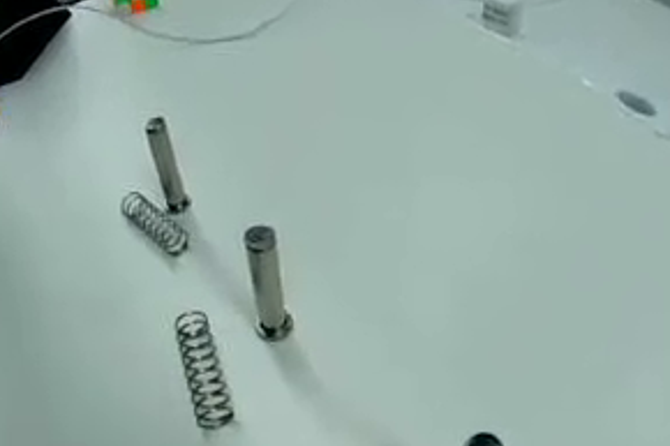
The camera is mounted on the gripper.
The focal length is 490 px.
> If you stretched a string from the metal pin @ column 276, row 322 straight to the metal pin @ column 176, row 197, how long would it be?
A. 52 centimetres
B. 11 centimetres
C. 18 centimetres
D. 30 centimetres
B
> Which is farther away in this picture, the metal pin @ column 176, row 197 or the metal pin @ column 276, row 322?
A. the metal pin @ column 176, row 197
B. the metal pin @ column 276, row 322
A
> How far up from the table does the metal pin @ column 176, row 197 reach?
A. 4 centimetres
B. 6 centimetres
B
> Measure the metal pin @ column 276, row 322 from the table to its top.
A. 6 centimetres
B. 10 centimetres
A
